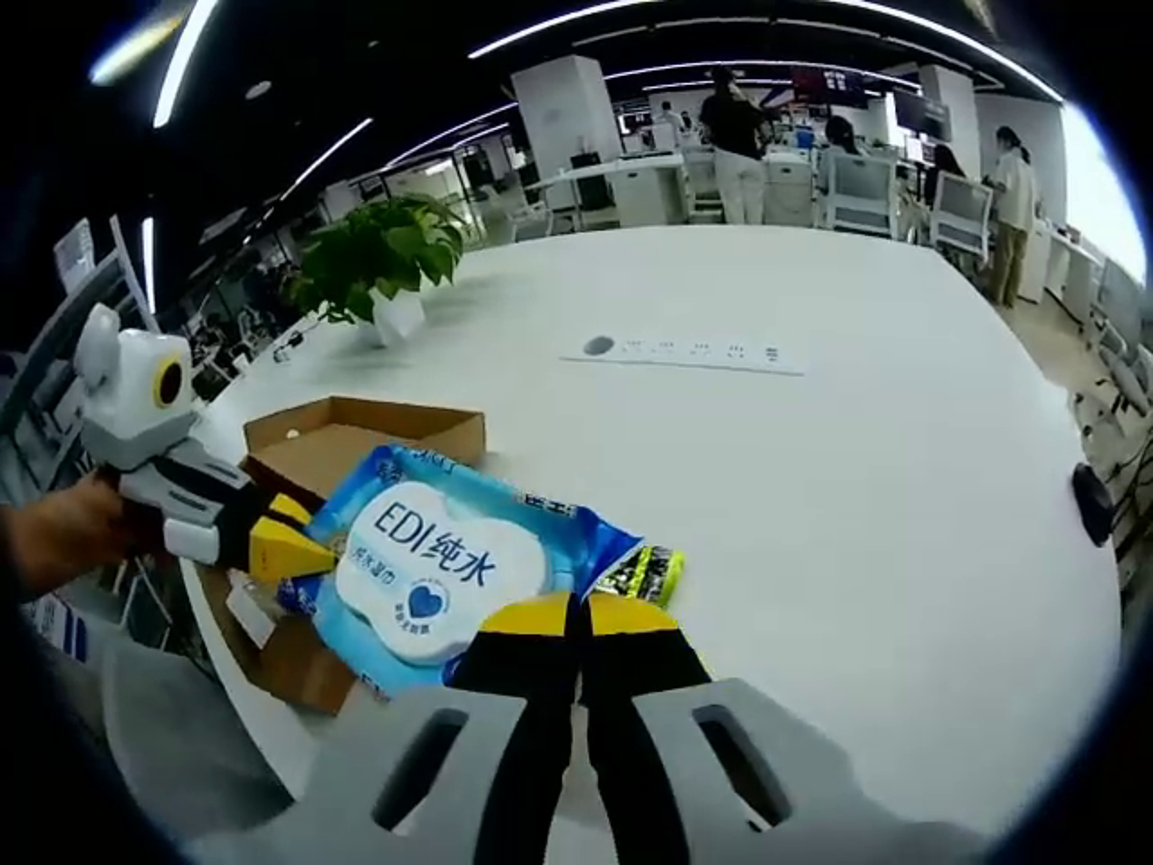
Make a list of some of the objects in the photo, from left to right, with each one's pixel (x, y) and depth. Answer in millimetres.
- brown cardboard box: [305, 453], 353 mm
- green potted plant: [370, 267], 544 mm
- white office chair: [699, 163], 2225 mm
- white power strip: [719, 354], 404 mm

